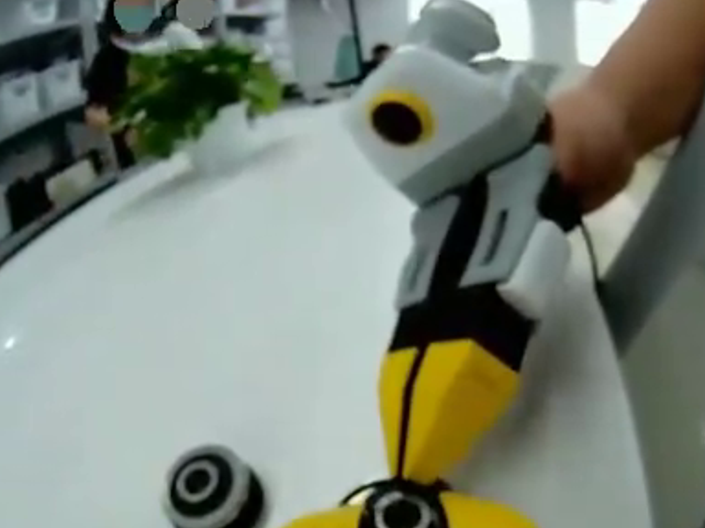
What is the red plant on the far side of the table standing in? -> The plant is green; it's in a white pot.
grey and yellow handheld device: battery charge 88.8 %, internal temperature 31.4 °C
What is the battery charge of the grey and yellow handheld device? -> 88.8 %
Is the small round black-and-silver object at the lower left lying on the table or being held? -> Lying on the table
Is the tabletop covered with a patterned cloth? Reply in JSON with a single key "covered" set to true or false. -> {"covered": false}
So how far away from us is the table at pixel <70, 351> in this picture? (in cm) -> Roughly 28.0 cm
